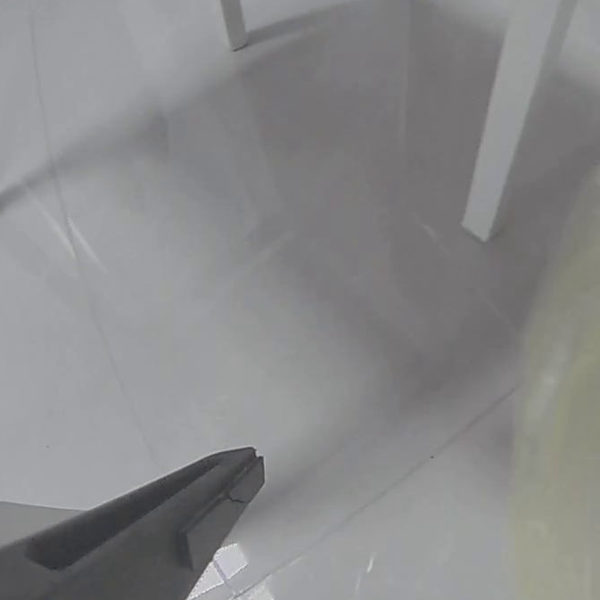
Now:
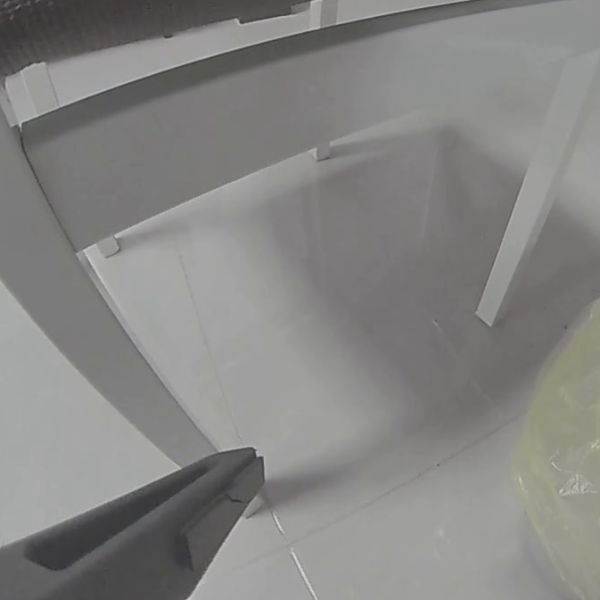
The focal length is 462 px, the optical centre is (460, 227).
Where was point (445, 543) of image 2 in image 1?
[457, 565]
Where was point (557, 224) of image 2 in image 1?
[561, 95]
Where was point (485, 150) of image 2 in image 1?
[454, 12]
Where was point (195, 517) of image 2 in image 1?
on the gripper
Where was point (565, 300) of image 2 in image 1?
[583, 192]
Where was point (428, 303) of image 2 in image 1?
[395, 218]
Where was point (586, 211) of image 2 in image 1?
[593, 77]
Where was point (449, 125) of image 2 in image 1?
out of view
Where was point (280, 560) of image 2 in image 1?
out of view
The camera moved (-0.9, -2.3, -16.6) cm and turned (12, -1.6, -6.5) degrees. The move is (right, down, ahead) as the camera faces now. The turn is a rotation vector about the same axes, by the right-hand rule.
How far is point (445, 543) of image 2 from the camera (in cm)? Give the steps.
In image 1: (457, 565)
Lens distortion: too large to triangulate
Depth by eye: about 37.4 cm
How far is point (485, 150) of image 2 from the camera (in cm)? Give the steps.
In image 1: (454, 12)
Lens distortion: too large to triangulate
Depth by eye: about 79.7 cm
